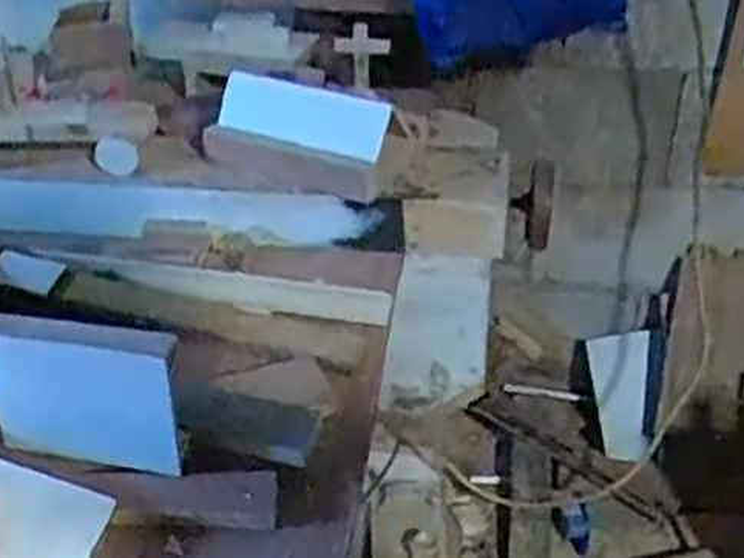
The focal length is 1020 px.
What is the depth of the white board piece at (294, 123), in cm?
104.1
